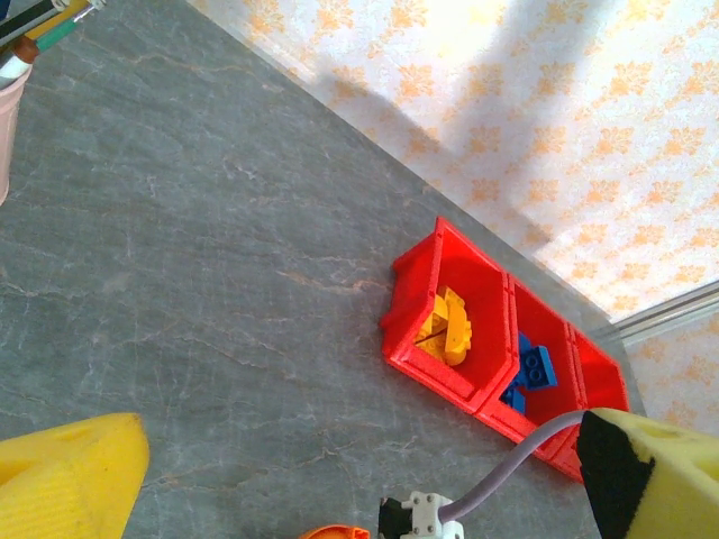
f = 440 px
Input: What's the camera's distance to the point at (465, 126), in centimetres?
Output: 66.2
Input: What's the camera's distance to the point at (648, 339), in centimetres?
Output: 90.8
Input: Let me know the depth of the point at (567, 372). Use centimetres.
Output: 52.8
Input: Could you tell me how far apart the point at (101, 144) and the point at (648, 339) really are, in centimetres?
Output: 101.6
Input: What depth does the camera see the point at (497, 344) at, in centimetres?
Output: 47.3
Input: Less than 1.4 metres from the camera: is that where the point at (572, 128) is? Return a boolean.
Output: True
